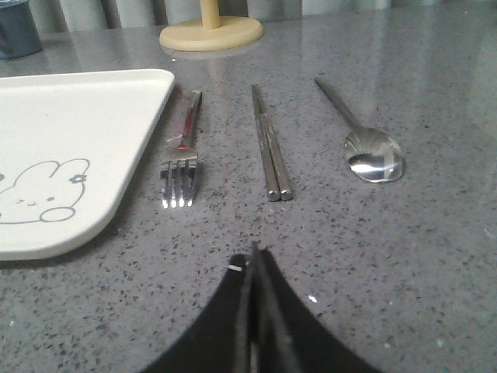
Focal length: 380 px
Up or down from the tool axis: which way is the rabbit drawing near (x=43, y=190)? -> Shift down.
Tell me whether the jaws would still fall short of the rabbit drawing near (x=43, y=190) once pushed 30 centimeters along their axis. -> No.
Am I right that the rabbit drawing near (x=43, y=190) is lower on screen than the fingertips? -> No.
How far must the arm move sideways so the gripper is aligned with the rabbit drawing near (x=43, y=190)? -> Should be 13.6 centimeters to the left.
